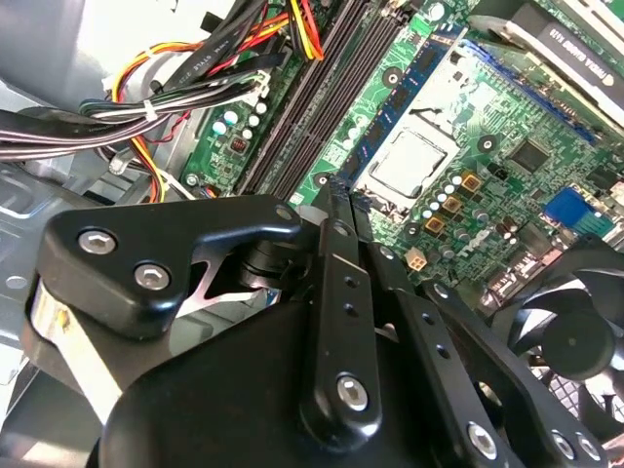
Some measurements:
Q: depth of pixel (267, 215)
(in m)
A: approximately 0.110 m
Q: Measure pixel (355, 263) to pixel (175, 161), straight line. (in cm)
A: approximately 18.4 cm
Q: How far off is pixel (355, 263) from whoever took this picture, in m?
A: approximately 0.106 m
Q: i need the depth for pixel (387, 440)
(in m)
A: approximately 0.065 m
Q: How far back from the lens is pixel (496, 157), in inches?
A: approximately 9.7 in
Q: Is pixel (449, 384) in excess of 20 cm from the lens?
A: nope
